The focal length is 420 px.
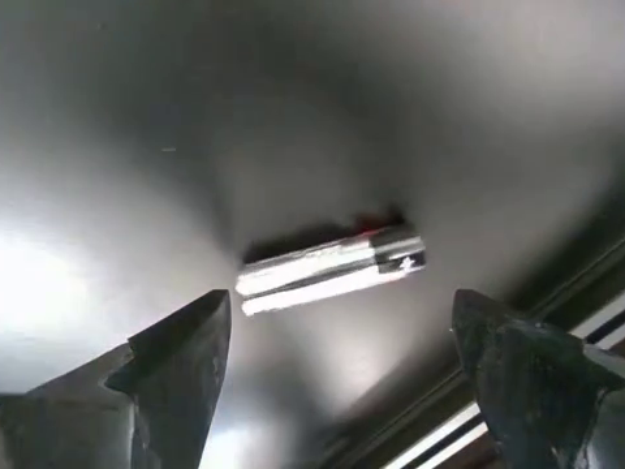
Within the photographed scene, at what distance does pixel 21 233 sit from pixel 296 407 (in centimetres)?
12.3

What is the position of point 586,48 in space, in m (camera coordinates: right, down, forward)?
(0.069, -0.047, 0.109)

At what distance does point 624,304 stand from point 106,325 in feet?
0.58

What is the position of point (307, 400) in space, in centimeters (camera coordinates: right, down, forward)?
(-0.2, 7.0, 17.6)

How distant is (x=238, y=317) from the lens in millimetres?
143

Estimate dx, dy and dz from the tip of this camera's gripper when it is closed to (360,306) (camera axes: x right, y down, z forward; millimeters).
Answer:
(10, 6, 41)

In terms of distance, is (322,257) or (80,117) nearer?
(80,117)

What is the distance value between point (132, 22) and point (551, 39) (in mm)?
99

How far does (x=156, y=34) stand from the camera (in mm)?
90

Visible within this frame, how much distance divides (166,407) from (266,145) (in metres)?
0.07

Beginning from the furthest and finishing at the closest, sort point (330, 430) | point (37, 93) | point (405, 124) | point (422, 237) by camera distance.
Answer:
point (330, 430), point (422, 237), point (405, 124), point (37, 93)

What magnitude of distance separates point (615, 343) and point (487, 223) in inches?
2.83

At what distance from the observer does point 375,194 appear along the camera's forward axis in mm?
125

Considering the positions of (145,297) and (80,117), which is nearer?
(80,117)

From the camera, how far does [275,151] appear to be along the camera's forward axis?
11.1cm

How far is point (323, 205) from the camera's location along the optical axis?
12.4 centimetres

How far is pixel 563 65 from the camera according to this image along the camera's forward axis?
11.1 cm

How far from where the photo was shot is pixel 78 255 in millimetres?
119

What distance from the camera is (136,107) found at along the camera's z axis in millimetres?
98

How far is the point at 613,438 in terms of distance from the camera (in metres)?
0.06

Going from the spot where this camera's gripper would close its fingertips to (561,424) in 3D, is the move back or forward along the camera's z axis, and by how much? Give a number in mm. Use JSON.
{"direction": "back", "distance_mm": 39}

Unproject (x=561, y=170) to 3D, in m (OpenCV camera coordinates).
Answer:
(0.076, -0.020, 0.131)

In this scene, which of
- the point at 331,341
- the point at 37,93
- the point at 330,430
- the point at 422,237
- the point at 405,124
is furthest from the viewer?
the point at 330,430

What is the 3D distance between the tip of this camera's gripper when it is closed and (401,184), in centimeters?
4.2

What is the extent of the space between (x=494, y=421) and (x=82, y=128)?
115 millimetres

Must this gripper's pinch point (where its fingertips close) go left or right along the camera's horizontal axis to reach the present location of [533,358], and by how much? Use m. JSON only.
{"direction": "right", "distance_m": 0.033}

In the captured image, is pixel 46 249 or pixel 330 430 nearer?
pixel 46 249
